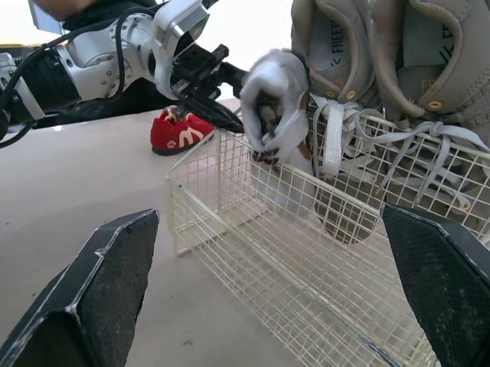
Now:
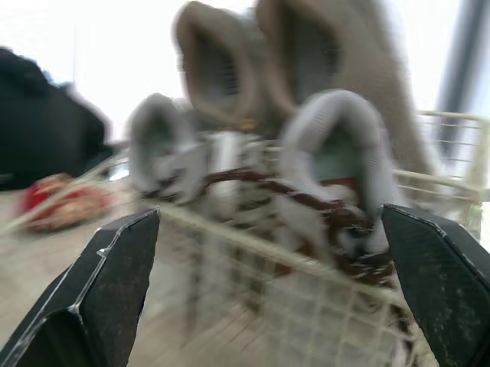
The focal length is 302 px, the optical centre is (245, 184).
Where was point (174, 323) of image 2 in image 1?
[268, 236]
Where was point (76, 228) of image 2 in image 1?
[185, 152]
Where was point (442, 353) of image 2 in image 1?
on the gripper
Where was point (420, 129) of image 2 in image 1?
out of view
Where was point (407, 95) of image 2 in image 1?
out of view
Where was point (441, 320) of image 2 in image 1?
on the gripper
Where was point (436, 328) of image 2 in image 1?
on the gripper
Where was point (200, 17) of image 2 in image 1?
out of view
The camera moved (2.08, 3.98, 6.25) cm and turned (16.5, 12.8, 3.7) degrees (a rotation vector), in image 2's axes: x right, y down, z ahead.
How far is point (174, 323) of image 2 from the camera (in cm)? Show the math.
Match in image 1: (268, 236)
Lens distortion: small
Corrected for the turn = (268, 236) rotated by (-16.5, -12.8, -3.7) degrees = (205, 335)
Parallax in x = 205 - 174 = 31 px
Pixels from centre = 205 - 245 = -40 px
Depth = (focal length × move right - pixels from centre × move ahead) / parallax = (302 × 2.08 - (-40) × 6.25) / 31 = (628.16 - (-250)) / 31 = 878.16 / 31 = 28.3 cm
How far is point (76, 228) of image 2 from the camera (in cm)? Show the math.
Match in image 1: (185, 152)
Lens distortion: small
Corrected for the turn = (185, 152) rotated by (-16.5, -12.8, -3.7) degrees = (109, 248)
Parallax in x = 109 - 76 = 33 px
Pixels from centre = 109 - 245 = -136 px
Depth = (focal length × move right - pixels from centre × move ahead) / parallax = (302 × 2.08 - (-136) × 6.25) / 33 = (628.16 - (-850)) / 33 = 1478.16 / 33 = 44.8 cm
